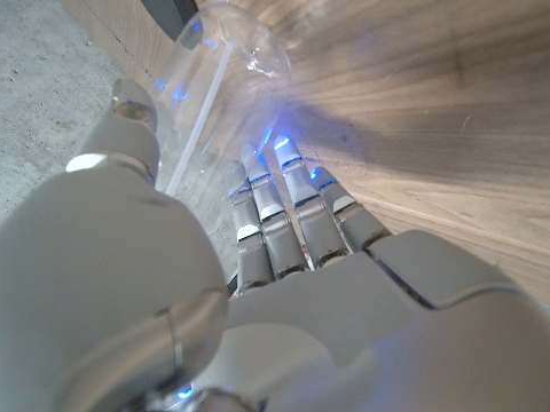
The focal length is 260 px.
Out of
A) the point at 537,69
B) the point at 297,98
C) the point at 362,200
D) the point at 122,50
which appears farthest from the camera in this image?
the point at 122,50

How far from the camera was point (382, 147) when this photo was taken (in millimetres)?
171

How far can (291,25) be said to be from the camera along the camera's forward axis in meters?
0.149

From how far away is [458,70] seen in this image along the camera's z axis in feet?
0.335

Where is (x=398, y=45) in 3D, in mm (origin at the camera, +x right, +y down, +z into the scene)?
(55, -65, 112)

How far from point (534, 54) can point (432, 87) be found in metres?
0.036

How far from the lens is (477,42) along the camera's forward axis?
0.091 m

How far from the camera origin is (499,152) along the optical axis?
4.53 inches

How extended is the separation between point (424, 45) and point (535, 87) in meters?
0.041

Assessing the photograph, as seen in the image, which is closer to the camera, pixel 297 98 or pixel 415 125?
pixel 415 125

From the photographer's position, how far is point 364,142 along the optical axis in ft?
0.593

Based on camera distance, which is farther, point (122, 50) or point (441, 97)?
point (122, 50)

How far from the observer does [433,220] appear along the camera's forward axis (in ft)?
0.626

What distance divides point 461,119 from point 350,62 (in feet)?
0.201

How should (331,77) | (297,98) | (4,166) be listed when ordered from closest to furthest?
(331,77) → (297,98) → (4,166)

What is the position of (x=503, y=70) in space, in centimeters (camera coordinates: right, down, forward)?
(8.4, -4.5, 9.1)

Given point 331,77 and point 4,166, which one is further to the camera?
point 4,166

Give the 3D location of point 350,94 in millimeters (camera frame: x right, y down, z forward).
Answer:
(46, -62, 155)

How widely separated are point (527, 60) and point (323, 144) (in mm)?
147

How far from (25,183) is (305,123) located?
29.09 inches

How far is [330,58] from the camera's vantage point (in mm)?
146

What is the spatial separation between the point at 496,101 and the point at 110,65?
2.596 ft

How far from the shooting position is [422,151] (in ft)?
0.486
